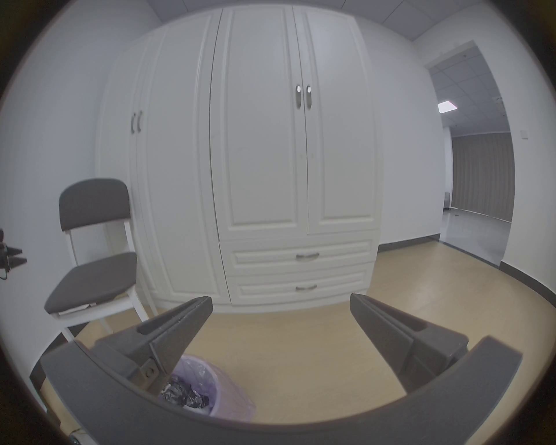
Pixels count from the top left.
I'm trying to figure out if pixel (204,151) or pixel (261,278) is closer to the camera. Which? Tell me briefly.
That would be pixel (204,151).
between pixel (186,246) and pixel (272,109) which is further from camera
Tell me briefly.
The more distant is pixel (186,246).
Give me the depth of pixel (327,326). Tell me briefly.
I'd say 650 mm.
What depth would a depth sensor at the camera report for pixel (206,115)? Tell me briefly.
Pixel (206,115) sits about 509 mm away.
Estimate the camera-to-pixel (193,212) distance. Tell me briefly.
604 mm, roughly.
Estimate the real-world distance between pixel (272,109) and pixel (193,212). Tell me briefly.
Around 550 mm, point to point.
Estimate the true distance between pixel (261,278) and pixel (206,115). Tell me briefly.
I'd say 771 mm.
